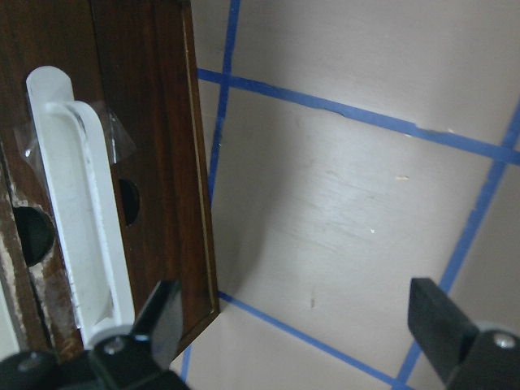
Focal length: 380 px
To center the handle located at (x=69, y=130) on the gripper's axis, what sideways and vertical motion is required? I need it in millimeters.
It's 139 millimeters left and 60 millimeters up in the gripper's frame.
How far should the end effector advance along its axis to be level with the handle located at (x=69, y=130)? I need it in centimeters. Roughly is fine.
The handle located at (x=69, y=130) is 9 centimeters ahead.
